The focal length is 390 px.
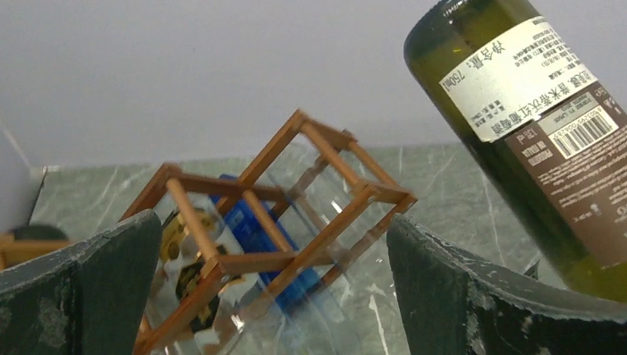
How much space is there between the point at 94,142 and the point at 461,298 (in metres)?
0.673

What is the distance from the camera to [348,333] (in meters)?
0.512

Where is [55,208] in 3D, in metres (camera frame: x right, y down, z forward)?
(-0.415, 0.051, 0.591)

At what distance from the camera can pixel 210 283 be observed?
307 mm

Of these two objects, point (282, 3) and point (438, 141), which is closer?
point (282, 3)

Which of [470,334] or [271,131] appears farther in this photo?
[271,131]

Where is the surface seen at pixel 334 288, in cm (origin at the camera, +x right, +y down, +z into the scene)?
(2.8, 15.6, 54.8)

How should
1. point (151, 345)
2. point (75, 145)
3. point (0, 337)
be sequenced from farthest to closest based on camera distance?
point (75, 145), point (151, 345), point (0, 337)

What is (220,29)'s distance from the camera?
50.8 cm

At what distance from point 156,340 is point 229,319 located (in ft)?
0.213

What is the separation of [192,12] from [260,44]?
100mm

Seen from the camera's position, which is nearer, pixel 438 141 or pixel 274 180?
pixel 274 180

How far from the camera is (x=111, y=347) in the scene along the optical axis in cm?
10.2

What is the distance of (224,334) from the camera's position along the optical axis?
336mm

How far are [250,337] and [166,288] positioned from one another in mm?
110

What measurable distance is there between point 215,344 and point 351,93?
0.431 m

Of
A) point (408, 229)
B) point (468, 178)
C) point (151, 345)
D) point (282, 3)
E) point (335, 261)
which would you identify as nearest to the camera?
point (408, 229)

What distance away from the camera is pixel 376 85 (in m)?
0.622

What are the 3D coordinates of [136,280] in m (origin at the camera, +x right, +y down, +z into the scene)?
(-0.056, 0.033, 0.119)

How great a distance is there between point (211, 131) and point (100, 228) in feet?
0.760

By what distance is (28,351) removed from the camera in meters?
0.067

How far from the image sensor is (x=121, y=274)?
10.7 centimetres

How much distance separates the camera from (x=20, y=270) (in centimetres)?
8.2
